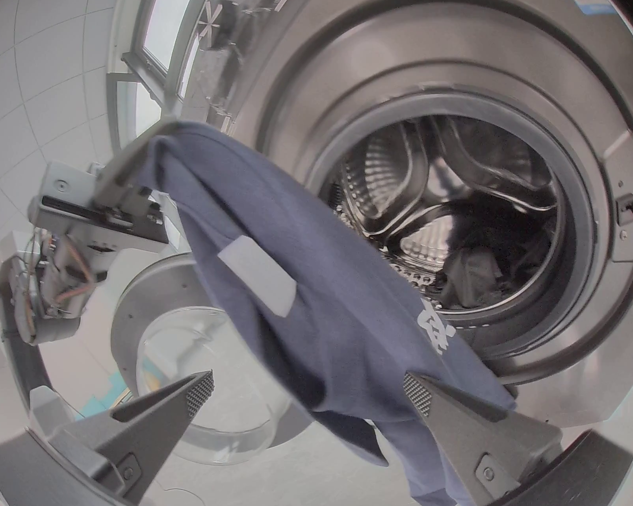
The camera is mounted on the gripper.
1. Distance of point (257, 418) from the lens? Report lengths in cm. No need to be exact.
Looks like 30 cm.
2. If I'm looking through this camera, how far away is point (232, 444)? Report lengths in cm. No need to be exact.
Close to 26 cm.
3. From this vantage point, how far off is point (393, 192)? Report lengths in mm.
About 449 mm.
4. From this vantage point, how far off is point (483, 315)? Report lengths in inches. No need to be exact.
10 in or so.
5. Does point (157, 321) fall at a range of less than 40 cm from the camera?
Yes
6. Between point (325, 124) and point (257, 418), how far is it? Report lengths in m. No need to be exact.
Just about 0.46 m.
